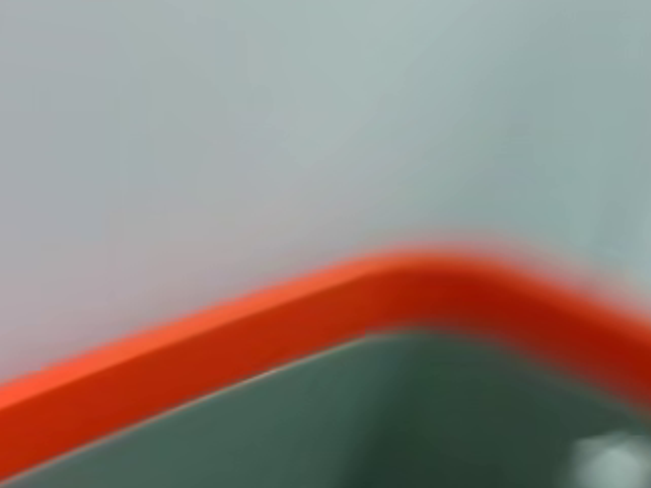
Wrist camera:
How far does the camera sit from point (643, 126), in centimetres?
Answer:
about 50.3 cm
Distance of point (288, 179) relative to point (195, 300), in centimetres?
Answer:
about 4.5 cm
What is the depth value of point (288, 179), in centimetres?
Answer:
about 36.5 cm
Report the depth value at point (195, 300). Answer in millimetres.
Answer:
about 359 mm
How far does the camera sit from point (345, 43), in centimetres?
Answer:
about 35.7 cm
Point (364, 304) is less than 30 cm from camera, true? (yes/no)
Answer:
no
